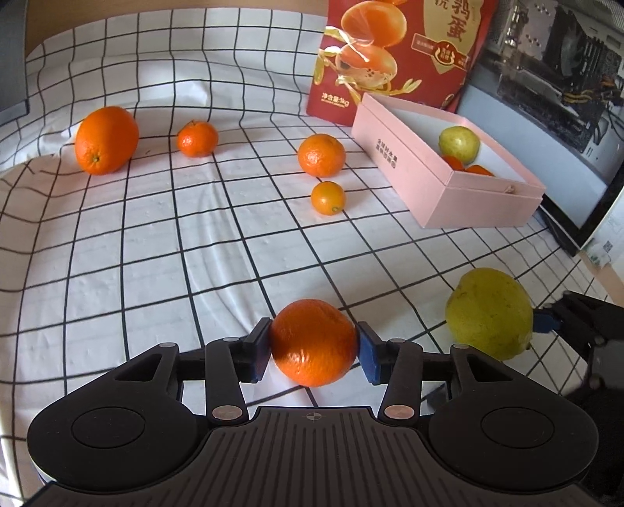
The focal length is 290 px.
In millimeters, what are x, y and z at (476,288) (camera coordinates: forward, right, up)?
(164, 105, -20)

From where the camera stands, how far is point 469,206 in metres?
0.258

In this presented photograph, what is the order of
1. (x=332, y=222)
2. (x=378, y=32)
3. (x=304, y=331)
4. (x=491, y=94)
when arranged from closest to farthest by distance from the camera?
(x=304, y=331), (x=332, y=222), (x=378, y=32), (x=491, y=94)

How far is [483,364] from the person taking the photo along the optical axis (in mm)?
77

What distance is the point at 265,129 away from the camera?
35.5 cm

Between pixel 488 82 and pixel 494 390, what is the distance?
600mm

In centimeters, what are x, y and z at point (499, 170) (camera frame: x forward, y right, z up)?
(35.3, 27.9, 12.8)

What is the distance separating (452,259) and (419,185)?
7.9 cm

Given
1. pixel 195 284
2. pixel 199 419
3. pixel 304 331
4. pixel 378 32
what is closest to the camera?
pixel 199 419

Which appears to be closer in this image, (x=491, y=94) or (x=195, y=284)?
(x=195, y=284)

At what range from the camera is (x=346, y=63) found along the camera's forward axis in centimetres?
34.1

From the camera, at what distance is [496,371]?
71 millimetres

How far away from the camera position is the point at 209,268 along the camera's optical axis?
0.193 meters

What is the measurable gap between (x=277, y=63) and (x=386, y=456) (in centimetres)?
47.3

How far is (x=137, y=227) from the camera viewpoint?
20.4 centimetres

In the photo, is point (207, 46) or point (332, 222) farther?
point (207, 46)

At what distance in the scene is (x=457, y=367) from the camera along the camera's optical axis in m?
0.076

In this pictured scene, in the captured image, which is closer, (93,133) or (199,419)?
(199,419)

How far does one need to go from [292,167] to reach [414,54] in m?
0.256

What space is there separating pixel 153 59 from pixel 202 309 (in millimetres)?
320

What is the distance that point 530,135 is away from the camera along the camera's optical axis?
32.9 cm

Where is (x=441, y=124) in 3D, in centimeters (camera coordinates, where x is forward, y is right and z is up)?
(39.4, 20.6, 21.0)

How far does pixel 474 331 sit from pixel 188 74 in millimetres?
393
